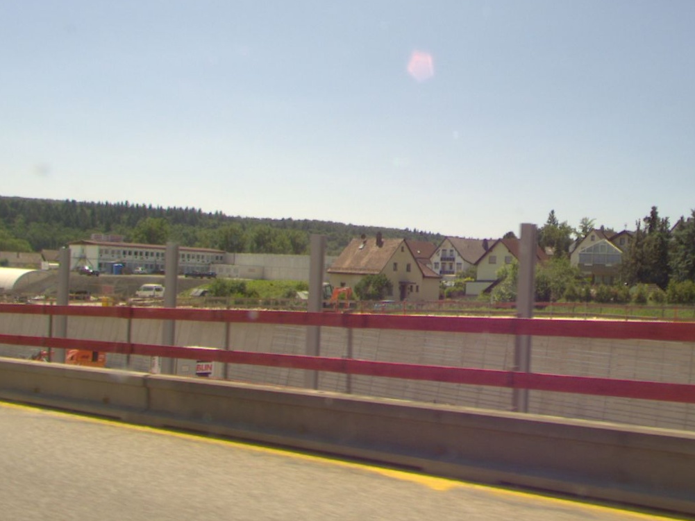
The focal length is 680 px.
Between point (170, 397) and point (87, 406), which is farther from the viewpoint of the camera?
point (87, 406)

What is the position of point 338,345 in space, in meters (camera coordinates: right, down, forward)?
(-0.40, 5.10, 42.94)

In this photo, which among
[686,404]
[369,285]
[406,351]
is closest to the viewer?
[686,404]

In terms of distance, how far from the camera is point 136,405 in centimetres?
796

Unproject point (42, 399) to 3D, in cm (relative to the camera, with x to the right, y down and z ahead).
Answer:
(-363, 163, 905)

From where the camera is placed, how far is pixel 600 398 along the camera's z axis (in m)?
31.2

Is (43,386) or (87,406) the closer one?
(87,406)

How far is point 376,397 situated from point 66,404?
1273 inches

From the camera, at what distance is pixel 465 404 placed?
3601 centimetres

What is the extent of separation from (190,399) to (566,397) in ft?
93.1

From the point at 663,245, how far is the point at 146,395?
2905 inches

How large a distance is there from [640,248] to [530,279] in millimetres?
66672

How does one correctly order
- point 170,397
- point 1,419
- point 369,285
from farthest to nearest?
1. point 369,285
2. point 1,419
3. point 170,397

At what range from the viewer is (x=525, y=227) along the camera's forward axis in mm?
11505

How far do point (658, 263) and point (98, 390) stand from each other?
73180 mm

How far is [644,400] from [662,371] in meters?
1.55

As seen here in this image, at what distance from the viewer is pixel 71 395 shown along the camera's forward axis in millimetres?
8809

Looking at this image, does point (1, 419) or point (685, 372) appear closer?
point (1, 419)

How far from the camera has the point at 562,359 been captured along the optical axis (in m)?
33.0

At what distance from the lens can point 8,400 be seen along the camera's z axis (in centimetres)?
945

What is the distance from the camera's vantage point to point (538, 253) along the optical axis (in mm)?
11570

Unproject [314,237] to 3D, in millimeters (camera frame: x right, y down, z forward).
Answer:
(-644, -462, 14845)

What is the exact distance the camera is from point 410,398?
38.4 meters
